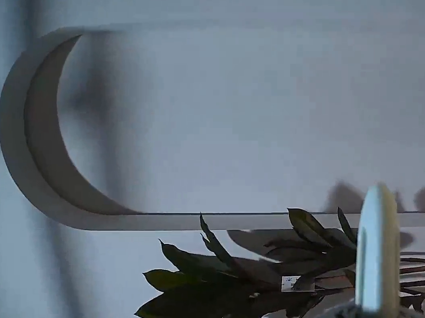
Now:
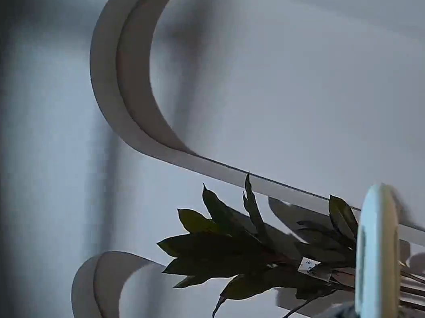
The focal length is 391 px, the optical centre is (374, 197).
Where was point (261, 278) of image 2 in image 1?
[248, 311]
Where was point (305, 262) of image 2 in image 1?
[285, 280]
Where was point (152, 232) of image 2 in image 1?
[125, 305]
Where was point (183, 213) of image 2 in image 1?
[150, 276]
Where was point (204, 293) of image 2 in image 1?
out of view
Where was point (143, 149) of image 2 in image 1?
[85, 226]
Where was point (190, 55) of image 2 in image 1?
[100, 116]
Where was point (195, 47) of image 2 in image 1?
[102, 107]
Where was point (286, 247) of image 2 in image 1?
[262, 273]
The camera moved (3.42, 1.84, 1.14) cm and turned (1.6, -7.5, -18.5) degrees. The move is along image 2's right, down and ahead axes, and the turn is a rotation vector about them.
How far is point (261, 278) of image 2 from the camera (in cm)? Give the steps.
Same point in image 1: (248, 311)
Lens distortion: small
Corrected for the turn = (248, 311) rotated by (-1.6, 7.5, 18.5) degrees = (271, 282)
Parallax in x = 271 - 261 = 10 px
Pixels from centre = 271 - 374 = -103 px
Depth = (focal length × move right - pixels from centre × move ahead) / parallax = (391 × 3.42 - (-103) × 1.14) / 10 = (1337.22 - (-117.42)) / 10 = 1454.64 / 10 = 145.5 cm
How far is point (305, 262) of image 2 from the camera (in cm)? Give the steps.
Same point in image 1: (285, 280)
Lens distortion: small
Corrected for the turn = (285, 280) rotated by (-1.6, 7.5, 18.5) degrees = (314, 265)
Parallax in x = 314 - 305 = 9 px, too small to triangulate
Estimated depth ≈ 151.8 cm
